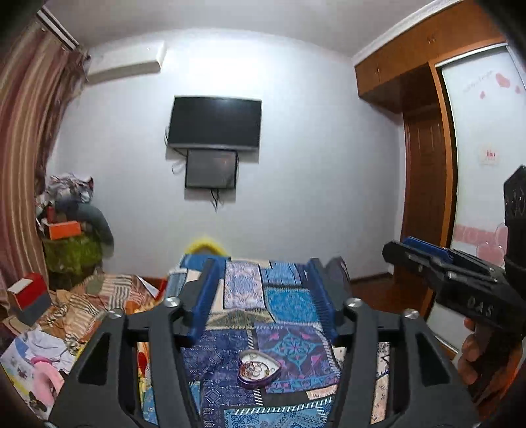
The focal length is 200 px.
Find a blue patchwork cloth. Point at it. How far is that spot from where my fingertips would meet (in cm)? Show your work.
Where the fingertips would meet: at (263, 264), depth ≈ 13.1 cm
Blue patchwork cloth: at (282, 274), depth ≈ 96.8 cm
Ahead = object depth − fingertip depth = 96.8 − 13.1 = 83.7 cm
Right of the fingertips ≈ 9.1 cm
Down from the fingertips ≈ 27.2 cm
Distance = √(ahead² + right² + down²) = √(83.7² + 9.1² + 27.2²) = 88.5 cm
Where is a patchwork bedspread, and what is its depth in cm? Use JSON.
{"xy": [263, 309], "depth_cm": 72.1}
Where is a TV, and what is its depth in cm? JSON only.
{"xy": [203, 122], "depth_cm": 143.0}
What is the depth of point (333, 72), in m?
1.675
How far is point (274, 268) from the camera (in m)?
1.009
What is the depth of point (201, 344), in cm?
41.1
